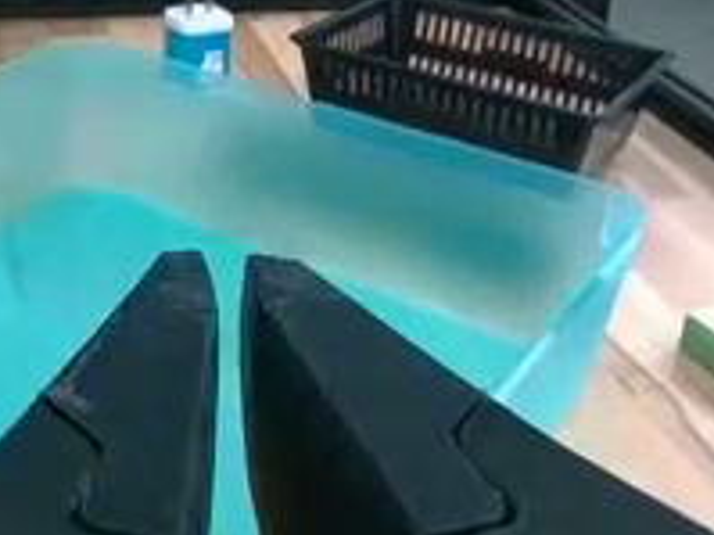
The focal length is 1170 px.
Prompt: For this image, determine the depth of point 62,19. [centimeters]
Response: 72

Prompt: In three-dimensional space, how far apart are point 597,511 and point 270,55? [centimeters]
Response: 65

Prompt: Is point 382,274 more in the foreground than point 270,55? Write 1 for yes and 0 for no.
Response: 1

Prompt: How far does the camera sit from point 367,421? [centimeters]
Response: 7

